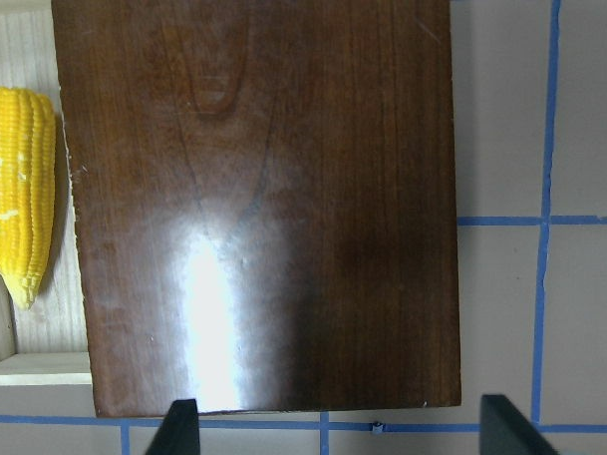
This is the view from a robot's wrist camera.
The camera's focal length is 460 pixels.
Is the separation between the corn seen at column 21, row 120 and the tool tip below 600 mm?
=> yes
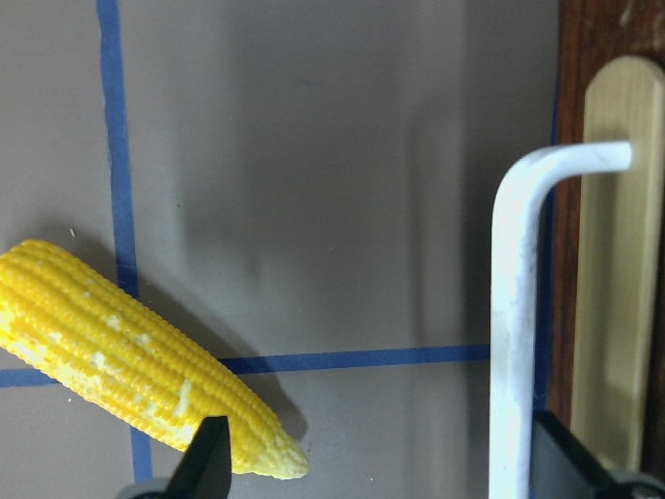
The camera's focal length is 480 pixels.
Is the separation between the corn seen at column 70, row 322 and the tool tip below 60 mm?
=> no
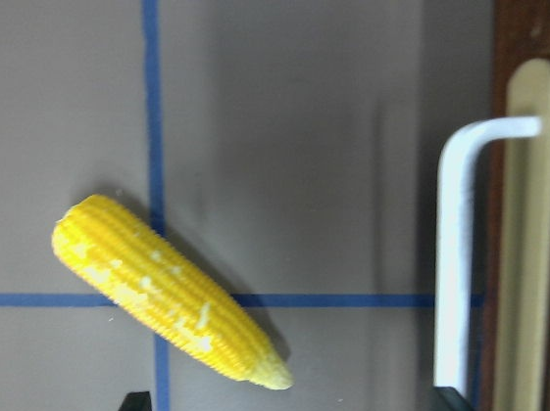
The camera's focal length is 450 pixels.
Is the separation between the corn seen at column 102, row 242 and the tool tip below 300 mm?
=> yes
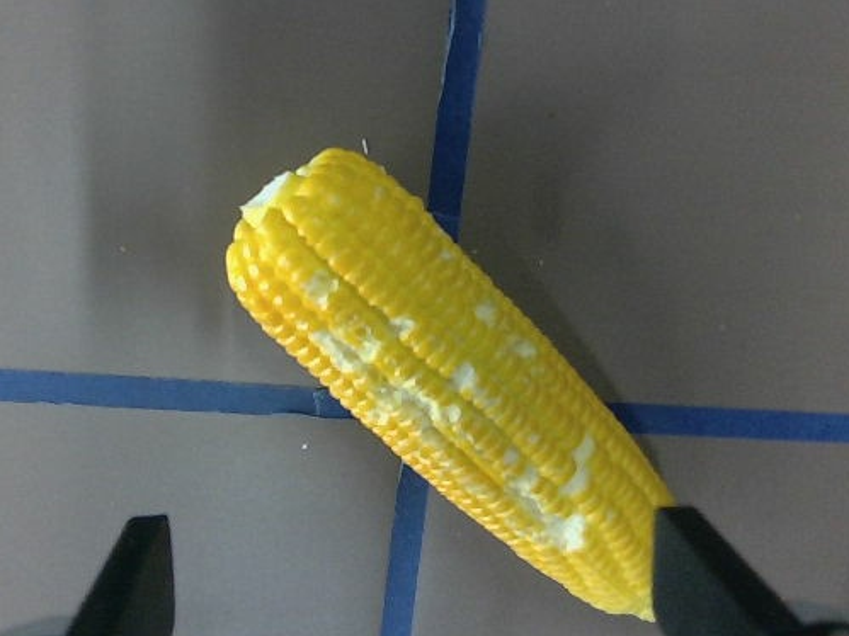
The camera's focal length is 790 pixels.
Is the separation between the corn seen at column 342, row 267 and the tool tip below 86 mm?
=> yes
